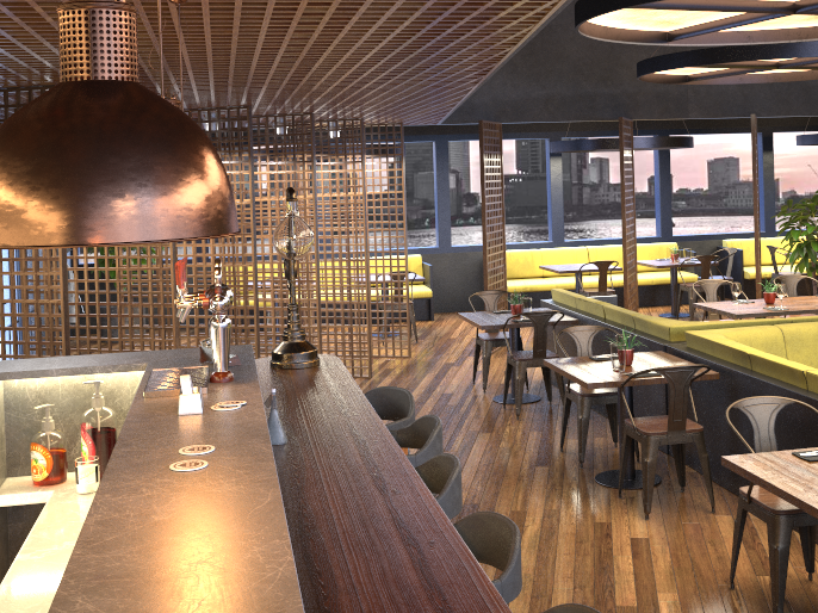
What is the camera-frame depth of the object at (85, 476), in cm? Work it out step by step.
Edges: (81, 458), (81, 494)
Actual size across the line of sight ≈ 13.5 cm
Size in the image = 494 − 458 = 36 px
Focal length ≈ 1060 px
Distance = focal length × actual size / size in the image = 1060 × 13.5 / 36 = 397.5 cm
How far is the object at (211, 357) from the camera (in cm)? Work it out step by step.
Edges: (200, 342), (240, 364)
Actual size across the line of sight ≈ 17.1 cm
Size in the image = √((240 − 200)² + (364 − 342)²) = 46 px
Distance = focal length × actual size / size in the image = 1060 × 17.1 / 46 = 394.0 cm
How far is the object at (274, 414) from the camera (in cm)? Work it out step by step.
Edges: (271, 388), (284, 445)
Actual size across the line of sight ≈ 21.7 cm
Size in the image = √((284 − 271)² + (445 − 388)²) = 58 px
Distance = focal length × actual size / size in the image = 1060 × 21.7 / 58 = 396.6 cm
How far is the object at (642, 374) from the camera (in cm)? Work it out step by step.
Edges: (626, 375), (662, 375)
Actual size across the line of sight ≈ 22.9 cm
Size in the image = 662 − 626 = 36 px
Distance = focal length × actual size / size in the image = 1060 × 22.9 / 36 = 674.3 cm
